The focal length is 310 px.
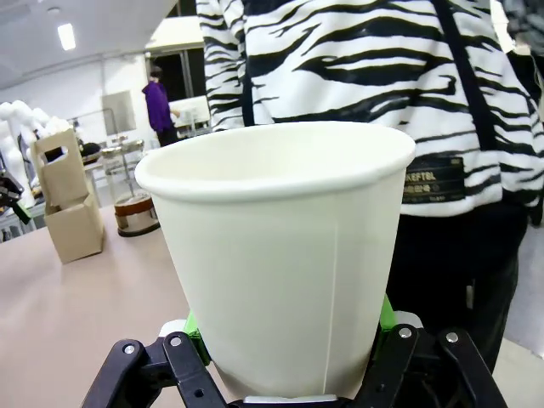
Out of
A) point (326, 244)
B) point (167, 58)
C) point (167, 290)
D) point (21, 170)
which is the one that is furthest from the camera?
point (167, 58)

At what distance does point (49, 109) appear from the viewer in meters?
4.719

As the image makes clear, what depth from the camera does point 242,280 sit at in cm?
7.4

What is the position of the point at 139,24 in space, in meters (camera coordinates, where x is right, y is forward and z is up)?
(-1.961, 3.694, 2.763)

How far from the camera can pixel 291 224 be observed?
0.215 feet

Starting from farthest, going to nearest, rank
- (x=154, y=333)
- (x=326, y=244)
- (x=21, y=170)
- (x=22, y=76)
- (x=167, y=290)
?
1. (x=22, y=76)
2. (x=21, y=170)
3. (x=167, y=290)
4. (x=154, y=333)
5. (x=326, y=244)

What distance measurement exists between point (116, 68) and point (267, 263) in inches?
263.47

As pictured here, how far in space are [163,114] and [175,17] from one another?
3.012m

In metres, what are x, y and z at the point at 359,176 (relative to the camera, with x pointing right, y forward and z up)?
(0.019, 0.063, 0.007)

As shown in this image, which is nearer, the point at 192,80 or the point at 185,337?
the point at 185,337

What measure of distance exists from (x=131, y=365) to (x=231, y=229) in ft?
0.208

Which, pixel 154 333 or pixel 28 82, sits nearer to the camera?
pixel 154 333

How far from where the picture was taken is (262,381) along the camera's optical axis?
0.303 ft

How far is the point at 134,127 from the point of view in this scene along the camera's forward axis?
5.603 meters

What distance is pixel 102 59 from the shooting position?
16.486 feet

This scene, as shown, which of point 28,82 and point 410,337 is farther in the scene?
point 28,82

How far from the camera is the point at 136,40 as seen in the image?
454.3 cm

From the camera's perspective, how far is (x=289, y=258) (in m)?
0.070

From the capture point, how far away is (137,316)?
311mm

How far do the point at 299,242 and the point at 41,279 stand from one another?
1.757ft

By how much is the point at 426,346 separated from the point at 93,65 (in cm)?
675.4

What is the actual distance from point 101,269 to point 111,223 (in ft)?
0.748

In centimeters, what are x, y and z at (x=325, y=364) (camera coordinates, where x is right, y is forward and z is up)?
(1.7, 8.8, -4.8)
